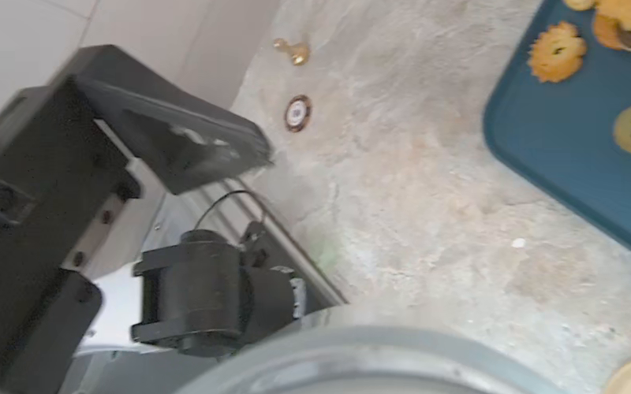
Tell me how much more distant the spot at column 159, row 280 is than the spot at column 240, row 124. Roughly is fine. Reply in plain English.
The extra depth of the spot at column 159, row 280 over the spot at column 240, row 124 is 26 cm.
How far back from the lens is the spot at column 353, row 350? Roughly is fine. Reply in plain English.
The depth of the spot at column 353, row 350 is 8 cm.
Give me the range from the camera to the spot at column 447, row 10. Roughly is fine. Reply in plain English.
The distance from the camera to the spot at column 447, row 10 is 46 cm.
What depth would a depth sensor at the camera report for the spot at column 270, row 9? Roughly is fine. Reply in plain English.
From the look of it, the spot at column 270, row 9 is 72 cm from the camera.
What's the camera's distance to the spot at column 477, row 42? Roughly is fine. Reply in plain English.
From where the picture was taken, the spot at column 477, row 42 is about 43 cm away.
How far is the spot at column 598, row 285 from where the picture was taken? Roughly is fine. Reply in plain English.
The spot at column 598, row 285 appears at a camera distance of 34 cm.
dist the spot at column 159, row 280 to the spot at column 598, row 285? Roughly is fine. Reply in plain English.
The Euclidean distance from the spot at column 159, row 280 to the spot at column 598, row 285 measures 33 cm.
Checking: how far is the spot at column 447, row 10 from the spot at column 240, row 124? Roughly is fine. Reply in plain English.
The 3D distance between the spot at column 447, row 10 and the spot at column 240, row 124 comes to 33 cm.
